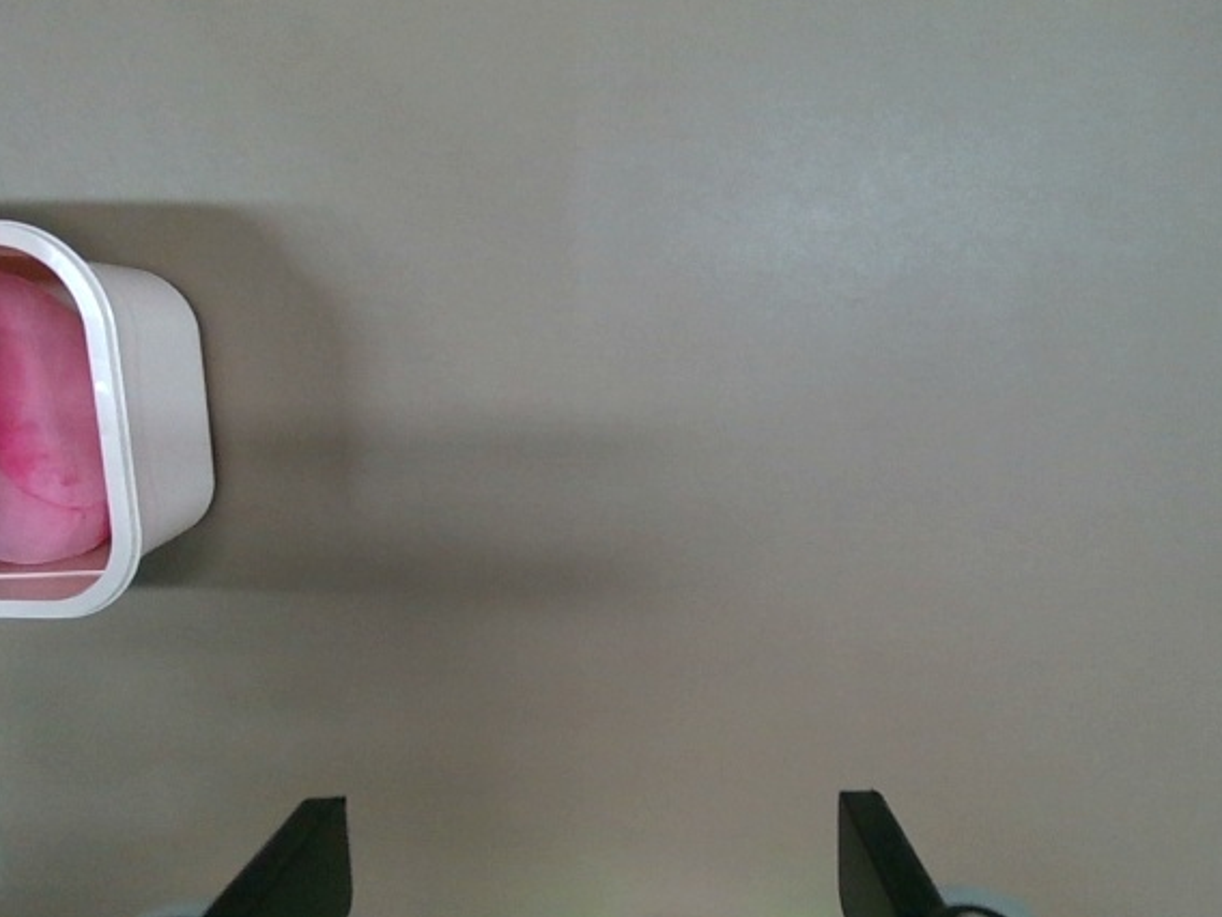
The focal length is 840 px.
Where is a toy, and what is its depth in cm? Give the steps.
Position in the image: (33, 425)
Endpoints: (35, 565), (50, 286)
Size in the image = sqrt((50 - 35)**2 + (565 - 286)**2) = 279 px
Physical size ~ 18.1 cm
Distance from the camera = focal length * physical size / size in the image = 840 * 18.1 / 279 = 54.5 cm
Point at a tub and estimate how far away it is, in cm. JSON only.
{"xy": [162, 416], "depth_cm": 54.0}
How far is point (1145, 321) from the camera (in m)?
0.568
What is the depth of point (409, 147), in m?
0.574
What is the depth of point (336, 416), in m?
0.622
